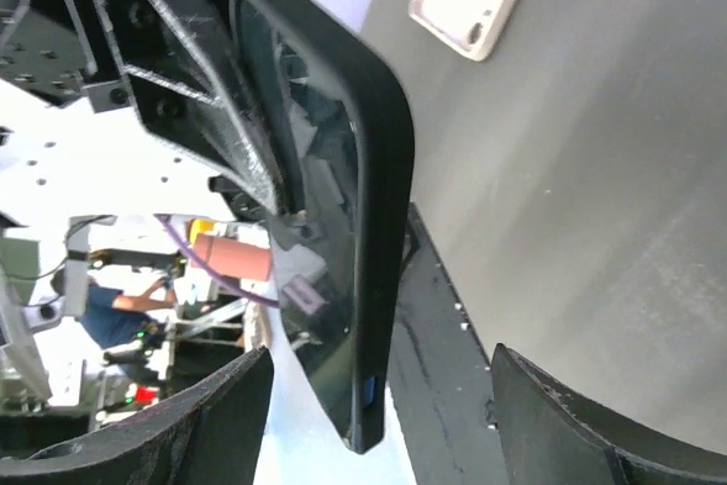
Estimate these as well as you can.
Is the arm lined up on the phone seen at (467, 22), give or take 29 millimeters? Return JSON.
=> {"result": false}
How far must I push the gripper forward so the fingertips line up with the phone seen at (467, 22)? Give it in millimeters. Return JSON.
=> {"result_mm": 326}
